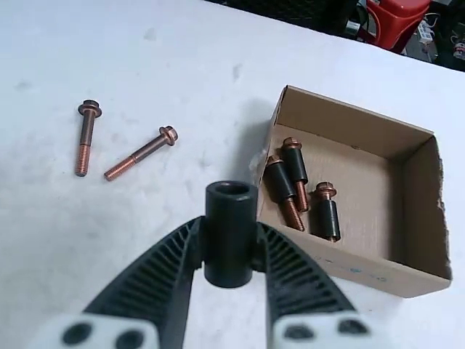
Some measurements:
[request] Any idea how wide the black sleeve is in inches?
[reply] About 0.8 inches.
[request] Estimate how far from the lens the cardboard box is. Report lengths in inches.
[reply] Around 12.2 inches.
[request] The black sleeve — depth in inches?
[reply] Estimated at 4.8 inches.
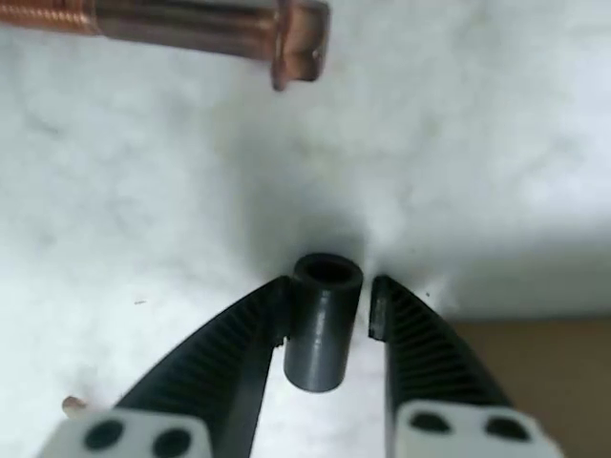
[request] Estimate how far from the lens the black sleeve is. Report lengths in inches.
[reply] Around 4.5 inches.
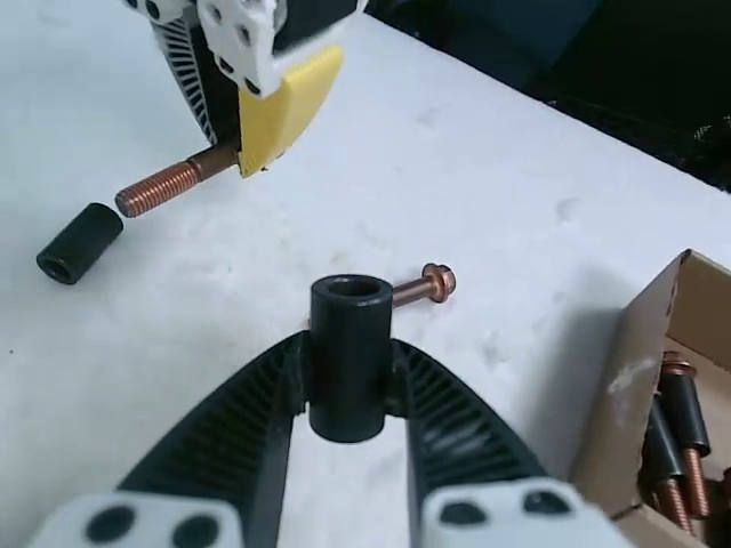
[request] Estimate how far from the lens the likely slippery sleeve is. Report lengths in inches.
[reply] Around 5.1 inches.
